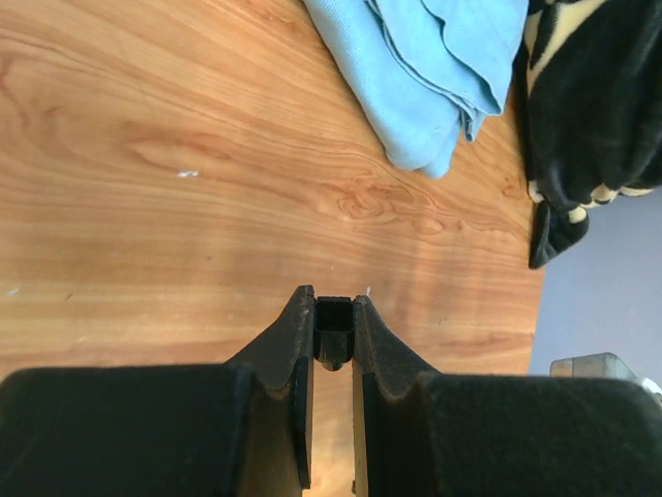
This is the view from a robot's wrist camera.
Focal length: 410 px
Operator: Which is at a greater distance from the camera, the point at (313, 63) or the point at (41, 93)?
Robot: point at (313, 63)
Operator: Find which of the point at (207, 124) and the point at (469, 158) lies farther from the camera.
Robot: point at (469, 158)
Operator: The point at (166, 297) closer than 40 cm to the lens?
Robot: Yes
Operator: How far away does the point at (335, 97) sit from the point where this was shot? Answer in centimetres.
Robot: 24.2
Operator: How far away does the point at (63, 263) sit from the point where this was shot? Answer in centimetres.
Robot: 15.3
